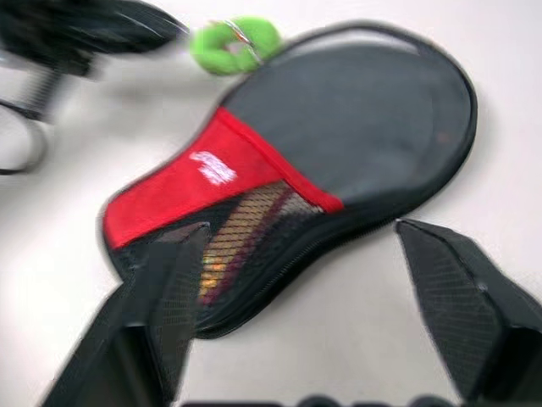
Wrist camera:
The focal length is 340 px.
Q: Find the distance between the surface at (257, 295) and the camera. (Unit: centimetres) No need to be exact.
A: 17 cm
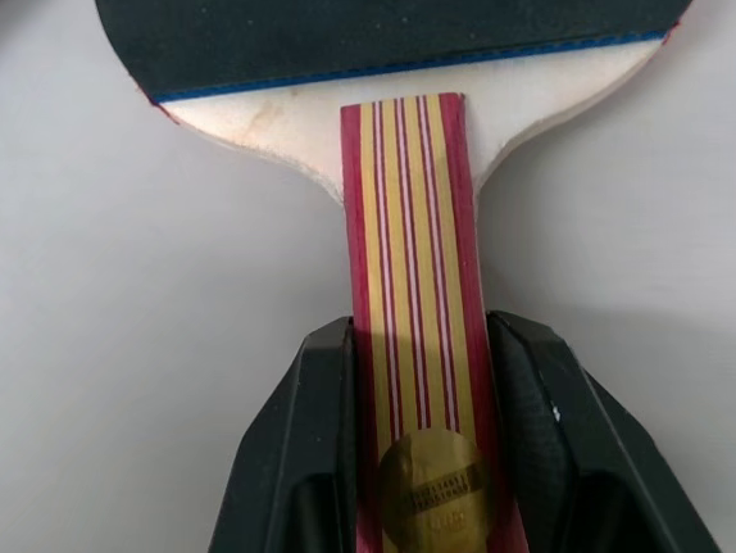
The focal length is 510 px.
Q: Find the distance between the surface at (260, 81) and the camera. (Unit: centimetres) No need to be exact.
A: 11 cm
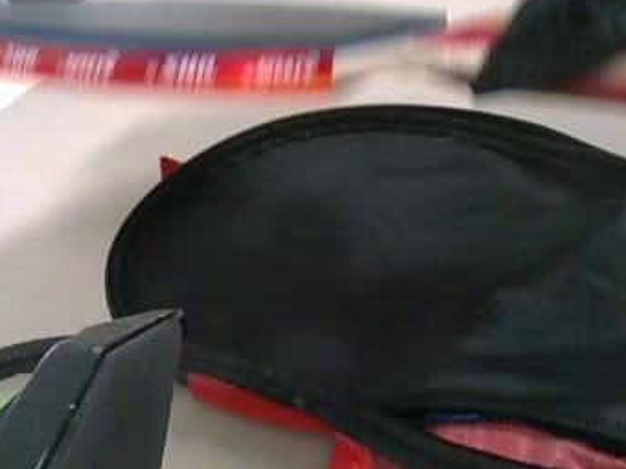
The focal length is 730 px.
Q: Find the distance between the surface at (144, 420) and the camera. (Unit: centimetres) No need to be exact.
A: 9 cm
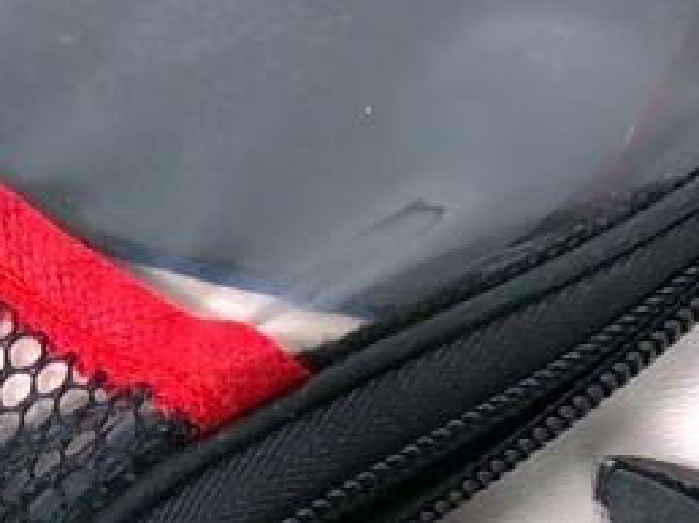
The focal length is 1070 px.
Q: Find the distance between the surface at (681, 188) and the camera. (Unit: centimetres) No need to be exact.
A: 11 cm
